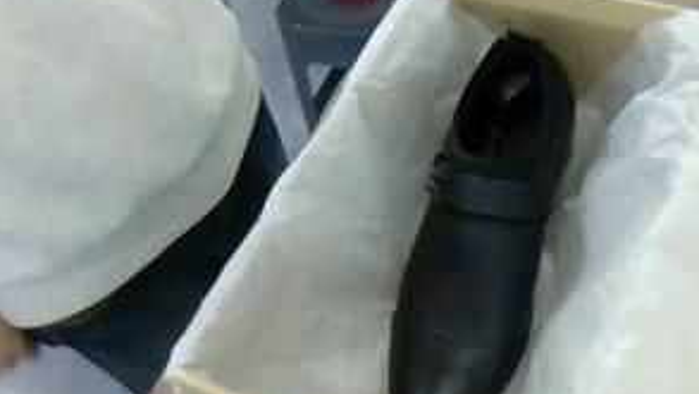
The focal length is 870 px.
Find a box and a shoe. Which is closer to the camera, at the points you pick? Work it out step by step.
Box: pixel (588, 27), depth ≈ 55.9 cm
Shoe: pixel (459, 333), depth ≈ 50.3 cm
Comparison: 50.3 < 55.9
Closer to the camera: shoe
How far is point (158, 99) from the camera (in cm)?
65.4
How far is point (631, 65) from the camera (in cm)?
54.2
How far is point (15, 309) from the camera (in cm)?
70.5
